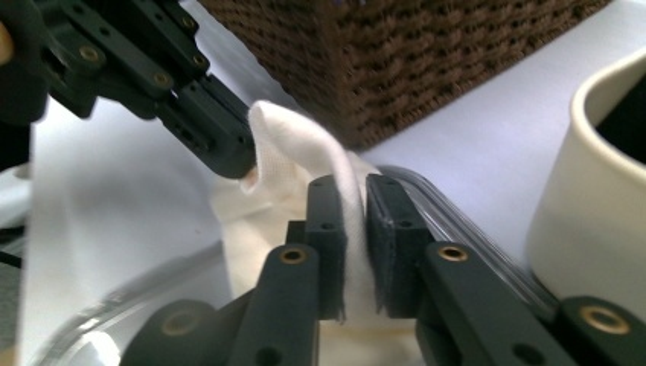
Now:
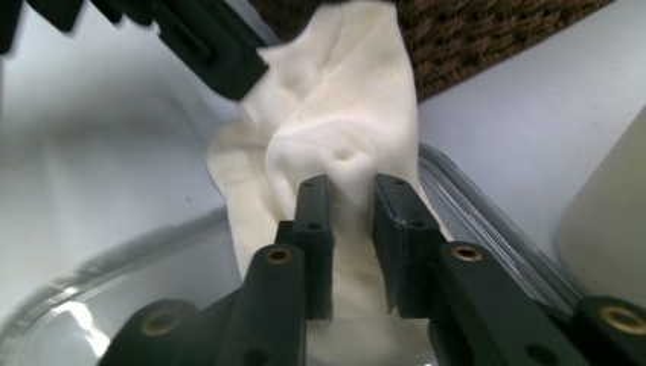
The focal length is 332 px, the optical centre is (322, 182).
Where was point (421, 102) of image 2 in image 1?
[403, 131]
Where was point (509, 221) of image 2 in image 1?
[483, 236]
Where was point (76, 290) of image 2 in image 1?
[102, 318]
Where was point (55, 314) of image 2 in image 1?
[84, 342]
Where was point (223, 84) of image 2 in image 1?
moved
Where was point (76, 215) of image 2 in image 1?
[100, 252]
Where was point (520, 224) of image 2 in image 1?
[494, 238]
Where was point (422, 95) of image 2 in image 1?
[403, 124]
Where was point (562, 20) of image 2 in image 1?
[530, 45]
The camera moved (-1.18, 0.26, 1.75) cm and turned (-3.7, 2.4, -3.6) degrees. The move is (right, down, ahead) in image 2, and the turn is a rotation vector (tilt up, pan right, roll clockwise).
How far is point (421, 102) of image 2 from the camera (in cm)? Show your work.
In image 1: (403, 131)
Lens distortion: small
Without the rotation = (403, 131) rotated by (3.7, -2.4, 3.6) degrees = (393, 114)
Parallax in x = 393 - 421 = -28 px
Pixels from centre = 393 - 322 = 71 px
Depth = (focal length * move right - pixels from centre * move ahead) / parallax = (332 * (-1.18) - 71 * 1.75) / (-28) = (-391.76 - 124.25) / (-28) = -516.01 / (-28) = 18.4 cm
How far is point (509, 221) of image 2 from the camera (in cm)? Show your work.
In image 1: (483, 236)
Lens distortion: small
Without the rotation = (483, 236) rotated by (3.7, -2.4, 3.6) degrees = (462, 223)
Parallax in x = 462 - 509 = -47 px
Pixels from centre = 462 - 322 = 140 px
Depth = (focal length * move right - pixels from centre * move ahead) / parallax = (332 * (-1.18) - 140 * 1.75) / (-47) = (-391.76 - 245) / (-47) = -636.76 / (-47) = 13.5 cm
